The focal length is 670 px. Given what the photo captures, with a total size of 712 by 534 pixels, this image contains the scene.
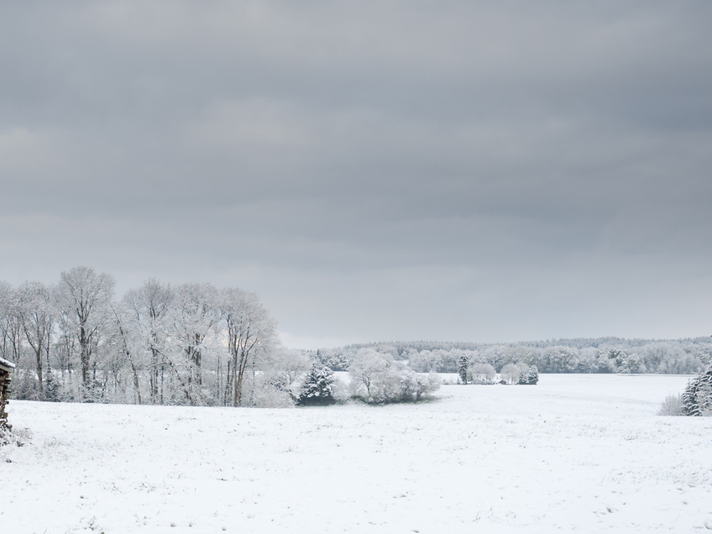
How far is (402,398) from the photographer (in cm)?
7401

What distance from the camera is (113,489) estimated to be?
14756mm

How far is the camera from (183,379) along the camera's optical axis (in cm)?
5215

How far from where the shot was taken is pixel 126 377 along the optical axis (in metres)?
53.7

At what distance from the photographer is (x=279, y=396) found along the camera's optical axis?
190 ft

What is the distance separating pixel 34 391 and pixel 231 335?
1708cm

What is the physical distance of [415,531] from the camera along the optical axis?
1311cm

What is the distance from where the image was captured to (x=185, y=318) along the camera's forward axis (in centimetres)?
5269

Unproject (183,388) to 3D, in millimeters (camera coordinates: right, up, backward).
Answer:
(-14002, -9771, -52296)

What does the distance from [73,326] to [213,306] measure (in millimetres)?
12364

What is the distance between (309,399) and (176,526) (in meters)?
58.2

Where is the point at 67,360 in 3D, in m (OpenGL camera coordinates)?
(-24.56, -7.97, -53.25)

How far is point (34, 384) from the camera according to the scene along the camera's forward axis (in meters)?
51.4

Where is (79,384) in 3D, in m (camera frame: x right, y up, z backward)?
(-23.03, -9.84, -52.19)

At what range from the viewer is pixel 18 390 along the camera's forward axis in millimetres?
51822
